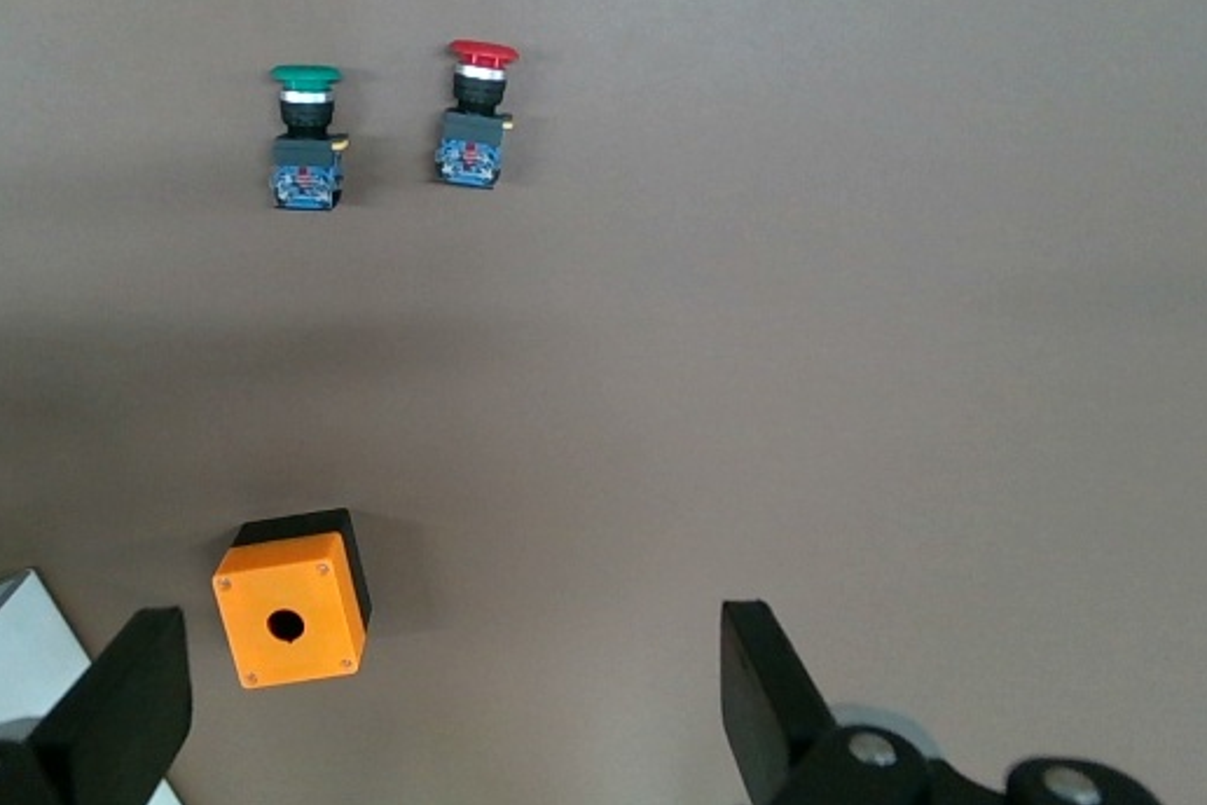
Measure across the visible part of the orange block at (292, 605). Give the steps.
True size ≈ 9.7 cm
Opposite edges: (279, 520), (305, 680)
Apparent size = sqrt((305 - 279)^2 + (680 - 520)^2) = 162 px
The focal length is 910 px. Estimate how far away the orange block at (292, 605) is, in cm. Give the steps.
Distance from the camera = focal length * true size / apparent size = 910 * 9.7 / 162 = 54.5 cm
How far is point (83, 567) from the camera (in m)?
0.591
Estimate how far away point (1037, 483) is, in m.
0.584
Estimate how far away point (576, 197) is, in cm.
53.5
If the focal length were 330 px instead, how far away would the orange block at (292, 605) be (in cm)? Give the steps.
Distance from the camera = focal length * true size / apparent size = 330 * 9.7 / 162 = 19.8 cm
